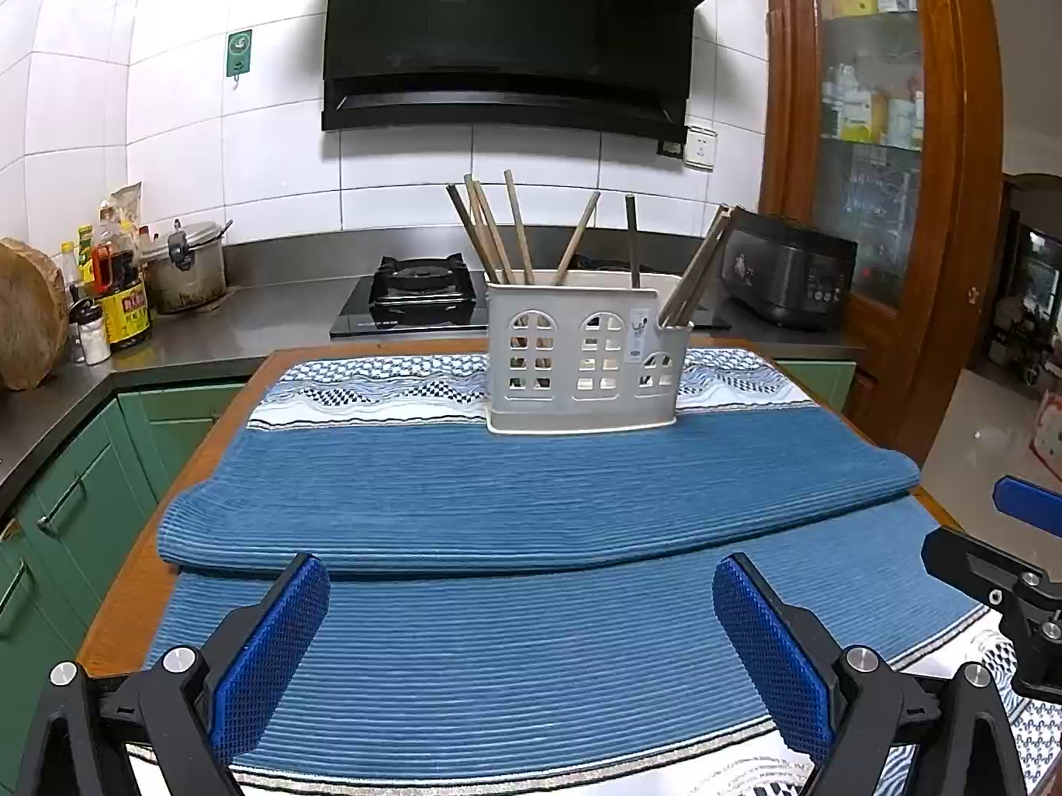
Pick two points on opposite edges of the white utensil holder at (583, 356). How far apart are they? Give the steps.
Real size ≈ 15.5 cm
Opposite edges: (588, 271), (588, 431)
Size in the image = 431 - 271 = 160 px
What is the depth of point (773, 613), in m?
0.082
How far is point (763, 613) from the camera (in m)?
0.083
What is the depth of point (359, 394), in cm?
50.2
